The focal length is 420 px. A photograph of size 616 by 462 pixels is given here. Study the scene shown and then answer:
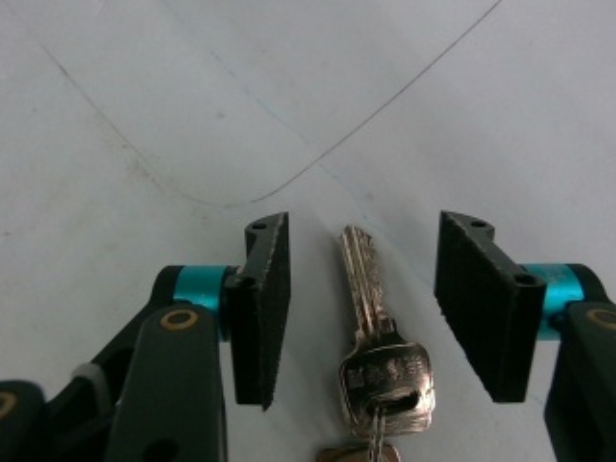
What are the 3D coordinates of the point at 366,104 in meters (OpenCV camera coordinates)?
(0.017, -0.037, 0.123)

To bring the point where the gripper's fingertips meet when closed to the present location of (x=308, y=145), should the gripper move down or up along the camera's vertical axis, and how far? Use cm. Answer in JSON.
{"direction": "up", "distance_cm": 3.1}

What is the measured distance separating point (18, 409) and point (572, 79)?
0.490 ft

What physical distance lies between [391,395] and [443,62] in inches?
3.77

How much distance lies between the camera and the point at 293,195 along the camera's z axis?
120mm

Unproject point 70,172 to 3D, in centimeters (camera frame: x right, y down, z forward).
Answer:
(-6.9, -1.7, 12.3)

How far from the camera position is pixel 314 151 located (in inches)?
4.79

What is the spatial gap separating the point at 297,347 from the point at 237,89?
0.252ft

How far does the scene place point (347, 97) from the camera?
0.405 ft

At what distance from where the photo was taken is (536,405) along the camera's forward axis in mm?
111

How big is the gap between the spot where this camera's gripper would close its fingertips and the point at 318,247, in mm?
11

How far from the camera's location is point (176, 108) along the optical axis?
0.125m

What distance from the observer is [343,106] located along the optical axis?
0.123m

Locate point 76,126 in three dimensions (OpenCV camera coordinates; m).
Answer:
(-0.069, -0.031, 0.125)

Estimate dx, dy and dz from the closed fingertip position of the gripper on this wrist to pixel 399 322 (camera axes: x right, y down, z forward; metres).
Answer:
(0.013, 0.019, 0.003)

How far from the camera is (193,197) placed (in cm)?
12.1

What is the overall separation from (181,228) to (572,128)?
4.61 inches

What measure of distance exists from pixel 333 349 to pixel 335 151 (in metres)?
0.056

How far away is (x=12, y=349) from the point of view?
11.8cm

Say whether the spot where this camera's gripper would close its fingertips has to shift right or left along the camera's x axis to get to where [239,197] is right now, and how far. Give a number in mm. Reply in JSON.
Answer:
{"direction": "left", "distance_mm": 32}

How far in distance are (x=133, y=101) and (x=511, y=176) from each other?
113 millimetres

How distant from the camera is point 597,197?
117mm
